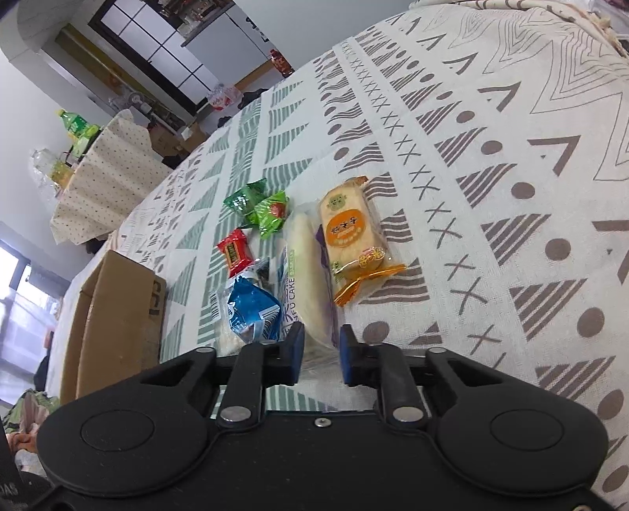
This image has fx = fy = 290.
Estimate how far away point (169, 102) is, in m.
2.688
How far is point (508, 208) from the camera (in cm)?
15.3
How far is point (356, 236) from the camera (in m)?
0.186
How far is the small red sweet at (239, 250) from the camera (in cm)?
27.9
